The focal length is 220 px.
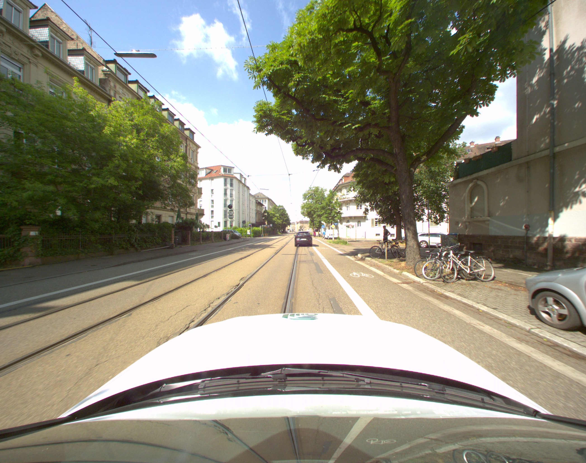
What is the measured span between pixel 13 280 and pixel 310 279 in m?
9.70

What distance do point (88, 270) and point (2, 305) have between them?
5165mm

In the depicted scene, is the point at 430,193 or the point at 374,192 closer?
the point at 374,192

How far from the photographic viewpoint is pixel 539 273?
372 centimetres

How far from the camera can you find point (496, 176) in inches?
384

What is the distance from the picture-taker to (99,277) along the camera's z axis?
7.59 metres

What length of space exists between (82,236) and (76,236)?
0.81ft

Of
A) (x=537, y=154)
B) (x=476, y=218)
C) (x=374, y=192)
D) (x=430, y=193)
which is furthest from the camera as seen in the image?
(x=430, y=193)

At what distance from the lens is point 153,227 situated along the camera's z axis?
1733 cm

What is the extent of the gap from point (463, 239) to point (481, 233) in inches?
44.4

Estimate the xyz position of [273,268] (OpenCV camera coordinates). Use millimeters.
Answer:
(-977, 1548, 9066)

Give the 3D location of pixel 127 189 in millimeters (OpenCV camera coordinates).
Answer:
(-9691, -2289, 12548)

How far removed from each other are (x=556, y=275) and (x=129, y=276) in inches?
427

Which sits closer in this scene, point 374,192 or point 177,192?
point 374,192

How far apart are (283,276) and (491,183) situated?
33.9 feet

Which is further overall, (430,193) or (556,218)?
(430,193)

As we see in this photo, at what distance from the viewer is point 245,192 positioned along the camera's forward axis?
67.9 metres

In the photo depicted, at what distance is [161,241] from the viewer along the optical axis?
60.4 ft

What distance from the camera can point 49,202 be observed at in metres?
9.83

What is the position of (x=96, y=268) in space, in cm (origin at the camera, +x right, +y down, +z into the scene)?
(-868, 165, 947)

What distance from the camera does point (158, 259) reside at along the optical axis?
12745mm

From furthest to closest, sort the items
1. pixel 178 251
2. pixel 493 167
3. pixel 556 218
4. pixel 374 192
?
pixel 178 251
pixel 374 192
pixel 493 167
pixel 556 218

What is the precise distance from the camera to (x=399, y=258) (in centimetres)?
1140
